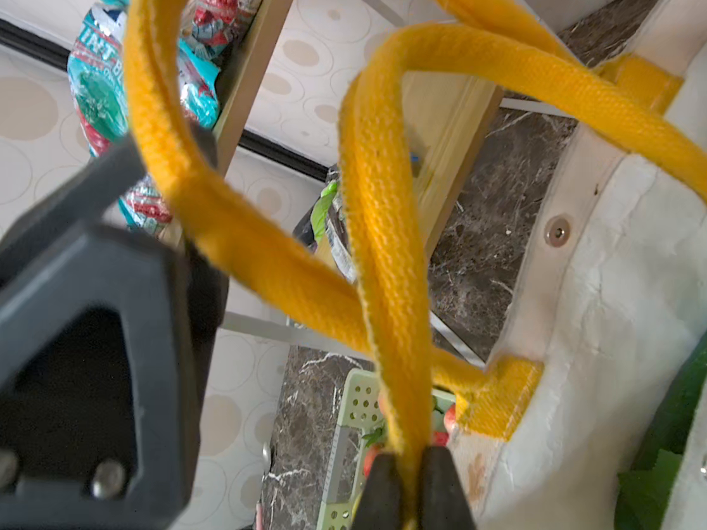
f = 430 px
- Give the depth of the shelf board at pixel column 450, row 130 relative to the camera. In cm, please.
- roughly 35.3cm
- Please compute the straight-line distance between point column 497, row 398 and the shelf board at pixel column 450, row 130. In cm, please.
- roughly 22.4cm
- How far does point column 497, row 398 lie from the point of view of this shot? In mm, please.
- roughly 209mm
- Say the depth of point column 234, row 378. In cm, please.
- roughly 93.2cm
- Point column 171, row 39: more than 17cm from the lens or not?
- no
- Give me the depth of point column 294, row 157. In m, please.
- roughly 1.013m
